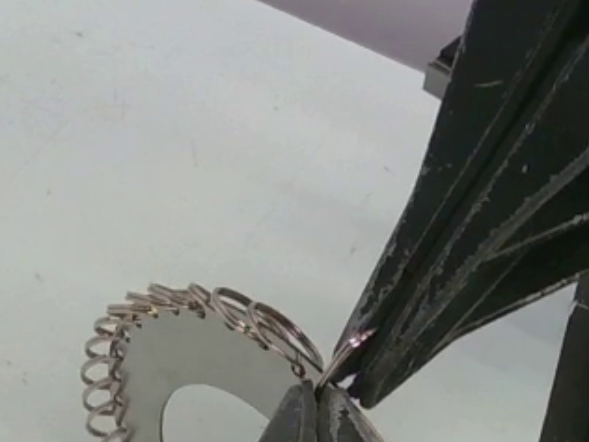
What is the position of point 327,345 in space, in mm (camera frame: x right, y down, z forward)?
(21, 81, 463)

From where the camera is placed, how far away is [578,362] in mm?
505

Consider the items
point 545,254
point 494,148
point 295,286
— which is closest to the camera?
point 494,148

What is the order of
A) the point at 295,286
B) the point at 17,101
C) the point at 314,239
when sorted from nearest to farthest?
the point at 295,286
the point at 314,239
the point at 17,101

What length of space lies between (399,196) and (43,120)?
28.0 cm

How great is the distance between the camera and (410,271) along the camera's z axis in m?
0.147

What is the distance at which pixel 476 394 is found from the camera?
460 mm

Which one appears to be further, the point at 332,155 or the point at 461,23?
the point at 461,23

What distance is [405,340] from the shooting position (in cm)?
14.6

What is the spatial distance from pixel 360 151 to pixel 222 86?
5.26 inches

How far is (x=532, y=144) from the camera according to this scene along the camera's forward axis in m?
0.137

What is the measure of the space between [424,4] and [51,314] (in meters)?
0.524

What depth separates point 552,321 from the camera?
52.5 centimetres

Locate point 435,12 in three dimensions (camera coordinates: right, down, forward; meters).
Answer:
(0.147, -0.214, 0.781)

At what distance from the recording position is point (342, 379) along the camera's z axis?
5.99 inches

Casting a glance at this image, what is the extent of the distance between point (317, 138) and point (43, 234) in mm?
244

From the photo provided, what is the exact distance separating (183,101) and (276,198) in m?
0.131

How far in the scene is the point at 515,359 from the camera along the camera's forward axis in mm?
490

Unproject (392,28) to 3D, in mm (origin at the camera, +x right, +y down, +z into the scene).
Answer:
(106, -204, 811)

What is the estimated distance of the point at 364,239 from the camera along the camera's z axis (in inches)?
21.44

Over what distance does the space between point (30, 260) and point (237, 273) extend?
13.1cm

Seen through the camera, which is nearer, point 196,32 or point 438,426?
point 438,426

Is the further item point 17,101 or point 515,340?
point 17,101
